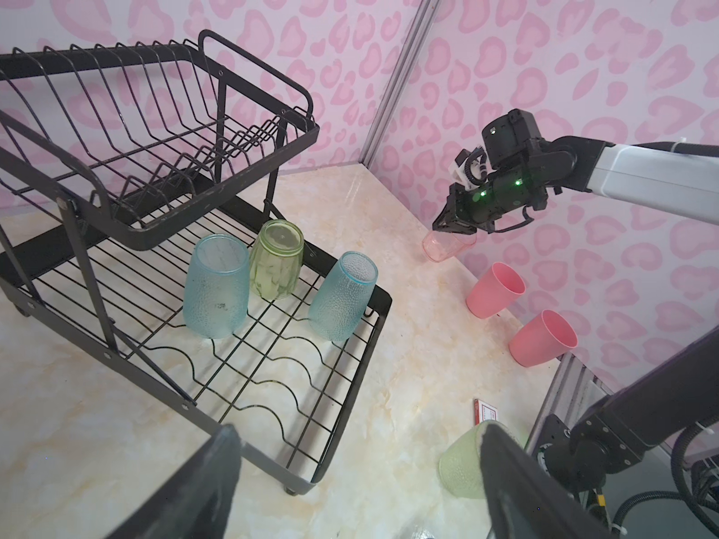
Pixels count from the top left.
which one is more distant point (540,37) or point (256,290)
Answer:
point (540,37)
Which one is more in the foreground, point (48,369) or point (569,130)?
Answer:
point (48,369)
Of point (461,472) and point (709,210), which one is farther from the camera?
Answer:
point (461,472)
